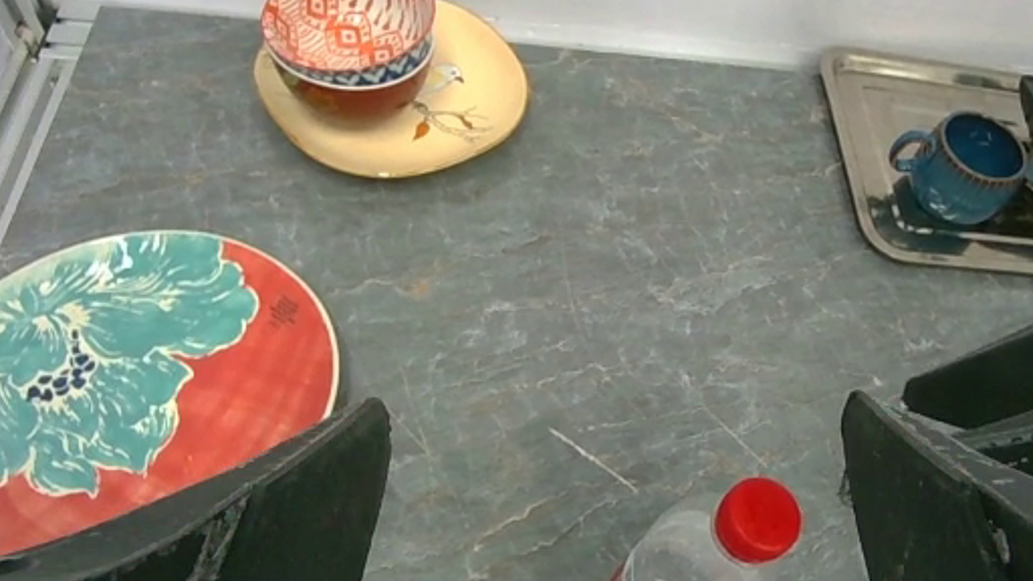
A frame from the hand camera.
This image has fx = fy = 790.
### If you measured both the red cap located at (759, 517) and the blue cup, which would turn out narrower?
The red cap.

### Left or right: which way does the bottle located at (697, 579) travel to reach the blue cup in this shot?
Right.

### For the red cap located at (759, 517) to end up at the blue cup, does it shift right or left?
Right.

